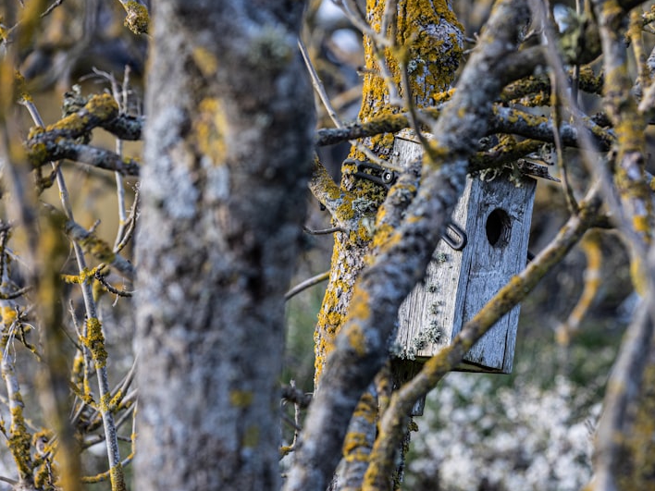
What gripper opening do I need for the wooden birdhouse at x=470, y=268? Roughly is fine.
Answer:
Approximately 0.1 m.
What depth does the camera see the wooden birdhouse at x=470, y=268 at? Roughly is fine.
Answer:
Approximately 1.7 m.
